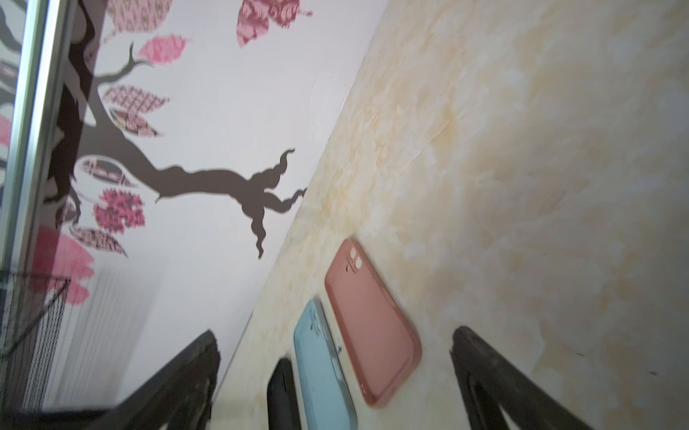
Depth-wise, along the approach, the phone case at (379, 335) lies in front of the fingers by 8.9 centimetres.
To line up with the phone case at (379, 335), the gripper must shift right.
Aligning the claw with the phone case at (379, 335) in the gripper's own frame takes 4.4 centimetres right and 11.8 centimetres down.
